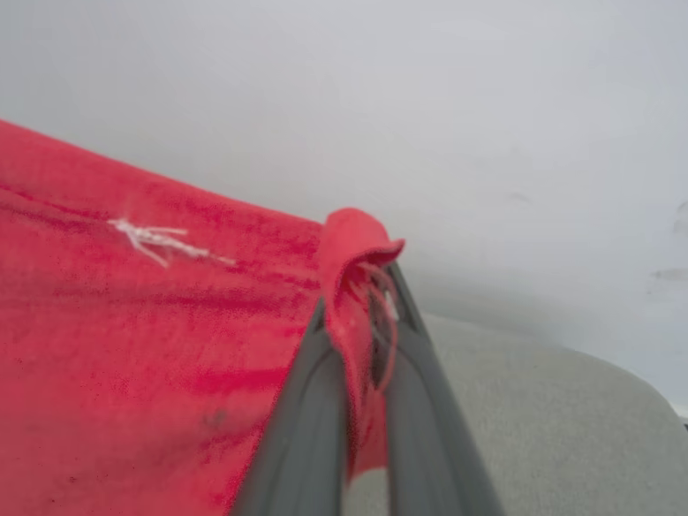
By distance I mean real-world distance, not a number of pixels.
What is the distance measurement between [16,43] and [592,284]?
66.1cm

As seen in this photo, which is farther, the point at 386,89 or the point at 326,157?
the point at 326,157

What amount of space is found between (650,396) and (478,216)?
0.240m

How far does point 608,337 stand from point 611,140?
31.6 centimetres

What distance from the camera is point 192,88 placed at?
1.343ft

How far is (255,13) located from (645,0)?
0.292 m

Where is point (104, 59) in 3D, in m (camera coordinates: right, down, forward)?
(-0.227, -0.188, 0.405)

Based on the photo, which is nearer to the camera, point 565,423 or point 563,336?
point 565,423

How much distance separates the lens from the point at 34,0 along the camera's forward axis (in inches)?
14.73

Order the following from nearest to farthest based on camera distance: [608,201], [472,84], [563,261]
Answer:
[472,84] → [608,201] → [563,261]

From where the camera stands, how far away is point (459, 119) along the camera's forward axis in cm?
37.9

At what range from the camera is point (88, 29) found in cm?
38.5

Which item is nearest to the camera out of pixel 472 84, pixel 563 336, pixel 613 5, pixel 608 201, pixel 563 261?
pixel 613 5

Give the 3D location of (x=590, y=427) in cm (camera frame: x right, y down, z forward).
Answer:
(20.8, 14.3, 35.7)

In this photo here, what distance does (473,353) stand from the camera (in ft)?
1.294

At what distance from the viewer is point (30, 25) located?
1.289 feet

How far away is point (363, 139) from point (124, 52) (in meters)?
0.235

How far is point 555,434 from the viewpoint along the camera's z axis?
34.8 centimetres

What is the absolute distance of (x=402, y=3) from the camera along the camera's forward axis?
12.51 inches

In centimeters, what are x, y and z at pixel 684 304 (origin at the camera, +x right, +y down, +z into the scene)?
(40.3, 5.5, 48.9)

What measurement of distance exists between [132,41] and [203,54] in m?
0.068

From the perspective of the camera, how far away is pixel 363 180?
451mm

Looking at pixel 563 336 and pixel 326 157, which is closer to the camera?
pixel 326 157
